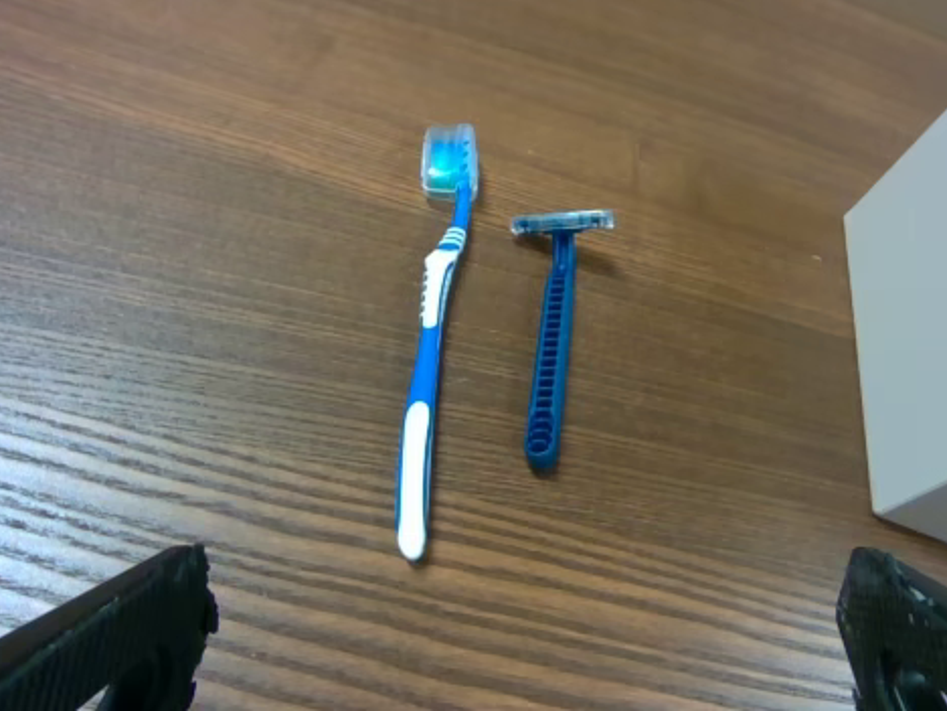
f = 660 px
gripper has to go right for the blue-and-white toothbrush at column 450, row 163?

nope

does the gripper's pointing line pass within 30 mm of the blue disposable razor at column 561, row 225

yep

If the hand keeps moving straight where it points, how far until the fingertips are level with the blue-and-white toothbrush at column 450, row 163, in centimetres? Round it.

22 cm or so.

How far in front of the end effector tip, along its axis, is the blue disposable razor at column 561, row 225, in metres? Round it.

The blue disposable razor at column 561, row 225: 0.20 m.

